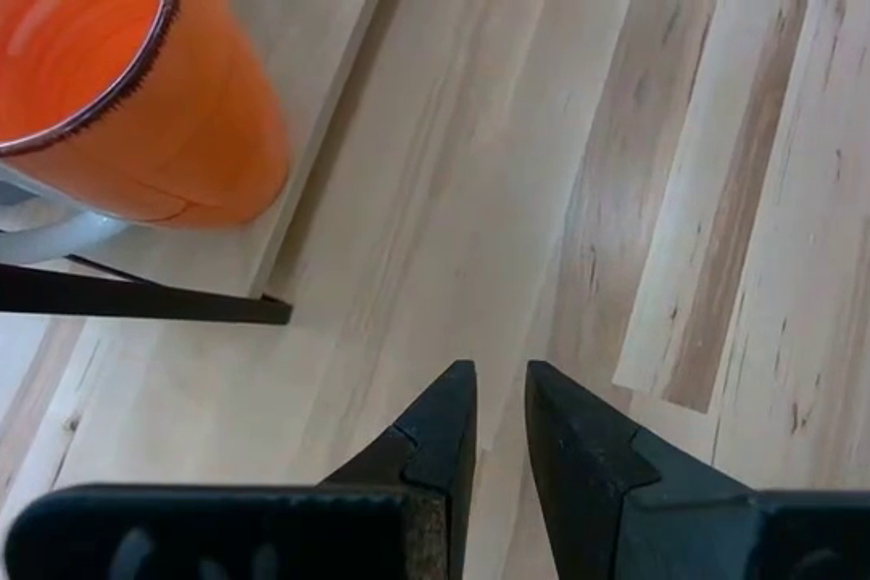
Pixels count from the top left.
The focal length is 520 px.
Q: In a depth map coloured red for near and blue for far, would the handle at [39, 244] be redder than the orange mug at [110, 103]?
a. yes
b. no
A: b
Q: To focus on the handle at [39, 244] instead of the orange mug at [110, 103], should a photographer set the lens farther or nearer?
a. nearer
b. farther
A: b
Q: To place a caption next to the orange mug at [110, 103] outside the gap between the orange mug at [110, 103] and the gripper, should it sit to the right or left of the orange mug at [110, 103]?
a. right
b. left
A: b
